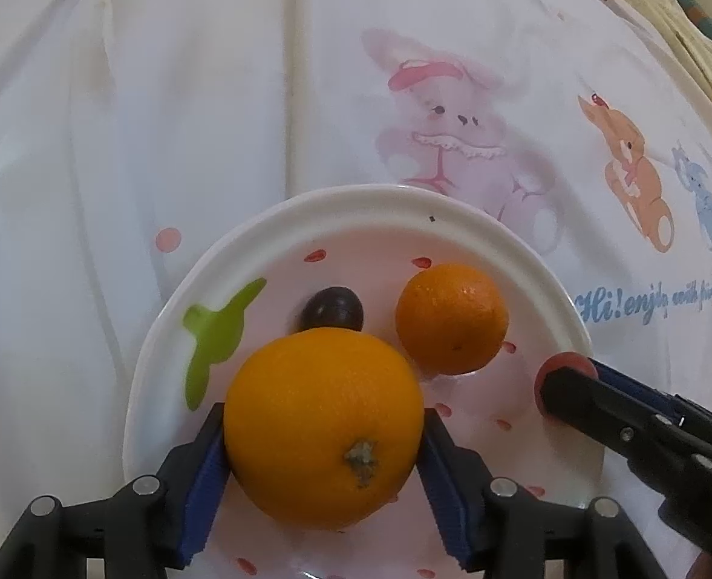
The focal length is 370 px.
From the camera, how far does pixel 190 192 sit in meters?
0.133

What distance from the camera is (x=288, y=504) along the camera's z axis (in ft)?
0.270

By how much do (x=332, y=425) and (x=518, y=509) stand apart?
4.7 cm

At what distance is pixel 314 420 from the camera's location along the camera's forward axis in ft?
0.267

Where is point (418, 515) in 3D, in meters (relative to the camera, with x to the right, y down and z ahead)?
(0.028, 0.093, 0.133)

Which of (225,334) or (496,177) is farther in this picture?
(496,177)

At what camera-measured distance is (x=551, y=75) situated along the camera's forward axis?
0.749 ft

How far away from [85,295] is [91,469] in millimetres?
63

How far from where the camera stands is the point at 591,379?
0.370ft

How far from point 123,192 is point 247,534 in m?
0.138

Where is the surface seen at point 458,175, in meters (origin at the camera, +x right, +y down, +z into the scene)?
(0.052, -0.058, 0.178)

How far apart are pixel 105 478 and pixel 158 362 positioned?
0.050 metres

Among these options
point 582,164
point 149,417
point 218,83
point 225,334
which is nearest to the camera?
point 149,417

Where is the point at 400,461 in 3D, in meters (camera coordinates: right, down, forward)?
(0.012, 0.045, 0.090)

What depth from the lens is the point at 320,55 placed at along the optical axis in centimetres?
16.7

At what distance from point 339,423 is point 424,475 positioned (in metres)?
0.035

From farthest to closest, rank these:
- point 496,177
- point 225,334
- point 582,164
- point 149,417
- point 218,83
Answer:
point 582,164, point 496,177, point 218,83, point 225,334, point 149,417

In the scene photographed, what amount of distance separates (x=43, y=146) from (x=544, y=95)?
0.979 feet

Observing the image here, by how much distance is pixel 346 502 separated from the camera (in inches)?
3.25

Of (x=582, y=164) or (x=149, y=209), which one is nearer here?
(x=149, y=209)

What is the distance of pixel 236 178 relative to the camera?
141 mm

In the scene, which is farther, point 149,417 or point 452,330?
point 452,330

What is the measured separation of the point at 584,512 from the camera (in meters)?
0.065
